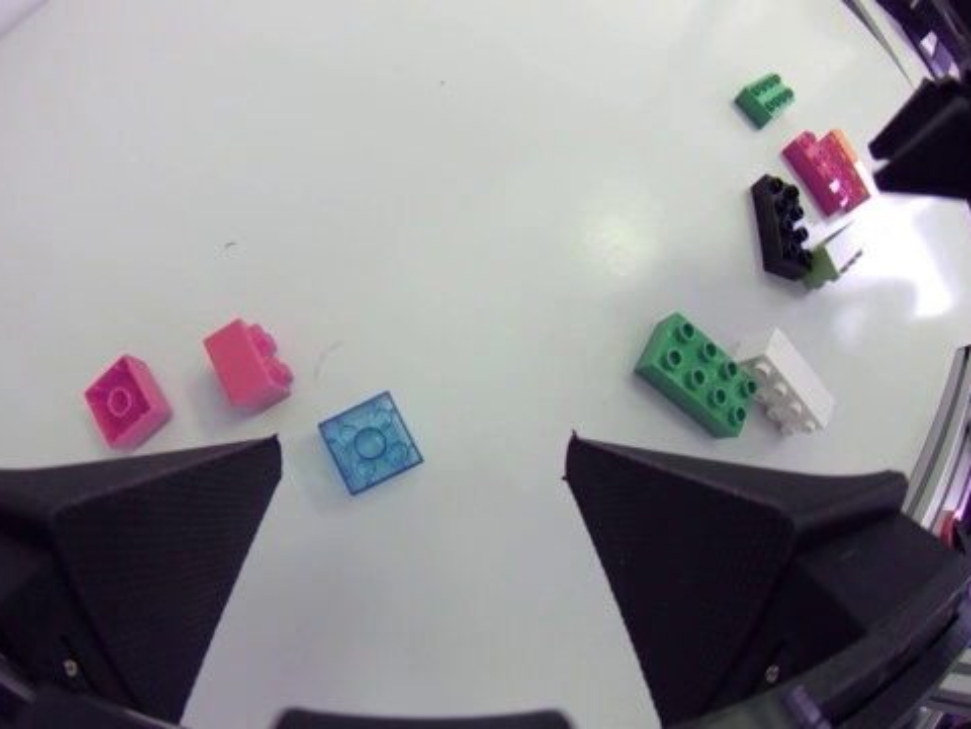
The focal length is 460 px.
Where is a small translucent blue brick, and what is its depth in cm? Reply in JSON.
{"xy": [367, 434], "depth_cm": 17.4}
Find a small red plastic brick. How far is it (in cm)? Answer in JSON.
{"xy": [253, 375], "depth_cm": 16.9}
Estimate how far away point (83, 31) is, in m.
0.271
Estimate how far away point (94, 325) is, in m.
0.203
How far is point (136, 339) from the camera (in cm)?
20.2
